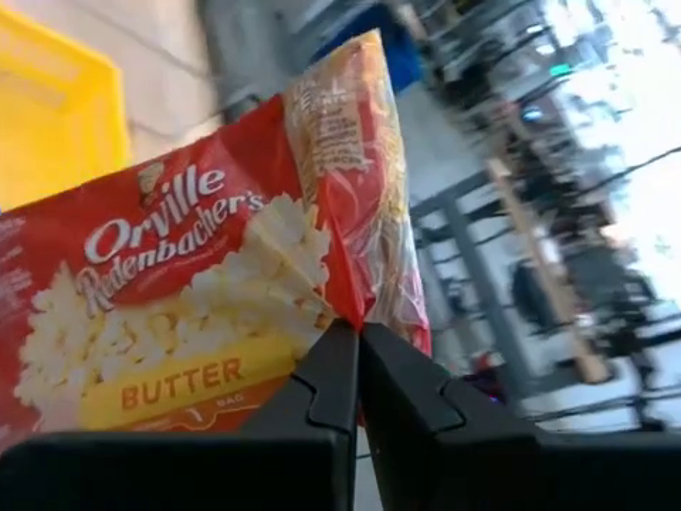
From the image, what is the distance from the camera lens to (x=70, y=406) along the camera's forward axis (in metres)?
0.124

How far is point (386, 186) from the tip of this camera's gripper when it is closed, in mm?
38

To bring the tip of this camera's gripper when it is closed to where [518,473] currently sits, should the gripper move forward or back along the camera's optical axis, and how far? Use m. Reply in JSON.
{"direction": "back", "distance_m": 0.070}

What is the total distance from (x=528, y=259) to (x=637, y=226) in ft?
2.065

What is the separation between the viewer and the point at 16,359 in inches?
5.22

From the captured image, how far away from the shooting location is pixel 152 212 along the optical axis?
0.436 feet

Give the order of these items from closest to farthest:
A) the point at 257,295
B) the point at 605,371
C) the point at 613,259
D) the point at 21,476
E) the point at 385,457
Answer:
the point at 21,476, the point at 385,457, the point at 257,295, the point at 605,371, the point at 613,259

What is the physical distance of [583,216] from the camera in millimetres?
2734

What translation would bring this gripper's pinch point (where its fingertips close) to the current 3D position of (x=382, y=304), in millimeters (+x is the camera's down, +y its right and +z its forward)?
(-8, 6, -1)

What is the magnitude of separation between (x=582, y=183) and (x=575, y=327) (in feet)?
3.108

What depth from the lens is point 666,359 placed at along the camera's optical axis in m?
2.363

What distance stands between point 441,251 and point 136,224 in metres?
2.678

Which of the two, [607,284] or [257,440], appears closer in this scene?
[257,440]

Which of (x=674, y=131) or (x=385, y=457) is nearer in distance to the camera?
(x=385, y=457)

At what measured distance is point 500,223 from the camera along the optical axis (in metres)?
2.780

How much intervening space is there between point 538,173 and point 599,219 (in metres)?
0.466

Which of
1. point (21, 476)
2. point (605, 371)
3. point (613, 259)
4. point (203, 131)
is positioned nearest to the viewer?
point (21, 476)

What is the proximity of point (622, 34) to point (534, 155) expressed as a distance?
86.5 cm

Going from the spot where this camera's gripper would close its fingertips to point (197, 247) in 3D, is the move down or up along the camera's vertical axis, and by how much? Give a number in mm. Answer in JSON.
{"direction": "up", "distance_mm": 22}

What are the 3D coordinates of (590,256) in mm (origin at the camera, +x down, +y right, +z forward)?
(5, 1390, 2632)

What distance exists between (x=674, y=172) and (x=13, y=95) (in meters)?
3.108

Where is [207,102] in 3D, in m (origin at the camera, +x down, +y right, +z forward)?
(-0.169, -0.148, 0.499)

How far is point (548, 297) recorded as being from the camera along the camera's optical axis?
8.088 ft

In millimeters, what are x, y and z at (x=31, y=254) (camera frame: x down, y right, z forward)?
(0, -99, 140)

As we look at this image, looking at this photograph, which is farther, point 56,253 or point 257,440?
point 56,253

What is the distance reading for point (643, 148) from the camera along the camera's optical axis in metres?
2.711

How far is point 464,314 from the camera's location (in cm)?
254.0
